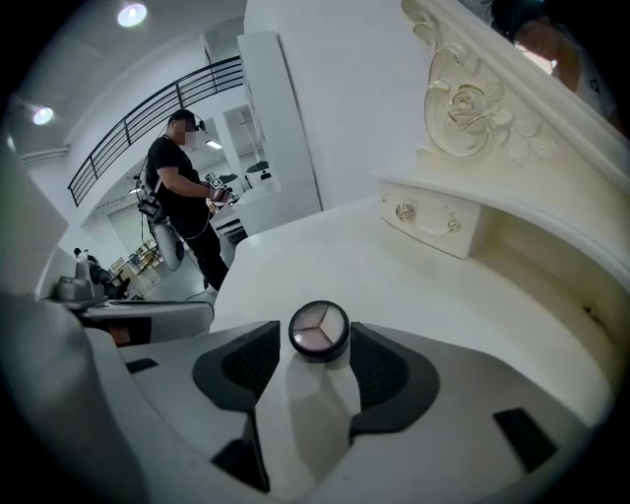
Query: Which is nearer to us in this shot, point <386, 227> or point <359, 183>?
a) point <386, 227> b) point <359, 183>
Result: a) point <386, 227>
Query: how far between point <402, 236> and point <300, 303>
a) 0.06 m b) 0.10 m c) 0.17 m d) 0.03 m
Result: c) 0.17 m
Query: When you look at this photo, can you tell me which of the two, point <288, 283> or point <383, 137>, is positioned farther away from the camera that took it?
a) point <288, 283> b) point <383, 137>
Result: b) point <383, 137>
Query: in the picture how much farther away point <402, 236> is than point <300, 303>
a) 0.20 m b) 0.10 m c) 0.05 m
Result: c) 0.05 m
